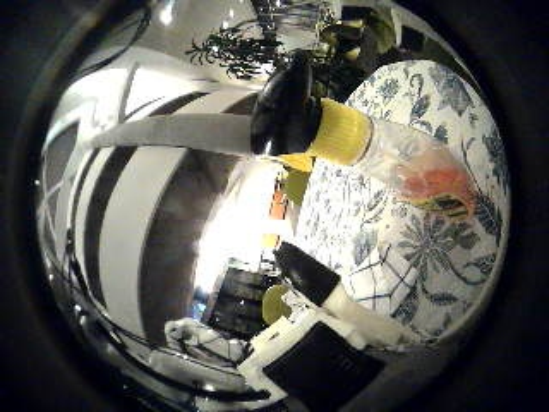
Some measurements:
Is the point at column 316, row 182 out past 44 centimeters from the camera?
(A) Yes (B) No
A
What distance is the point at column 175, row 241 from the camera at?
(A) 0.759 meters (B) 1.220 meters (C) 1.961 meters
C
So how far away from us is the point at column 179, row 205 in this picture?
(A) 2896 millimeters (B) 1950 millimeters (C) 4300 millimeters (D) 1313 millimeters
B
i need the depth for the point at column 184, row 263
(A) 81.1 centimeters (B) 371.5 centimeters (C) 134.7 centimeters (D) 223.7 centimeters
D
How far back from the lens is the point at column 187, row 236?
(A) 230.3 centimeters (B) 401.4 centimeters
A
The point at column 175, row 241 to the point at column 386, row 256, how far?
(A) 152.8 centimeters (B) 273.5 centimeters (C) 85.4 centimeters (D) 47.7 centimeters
B
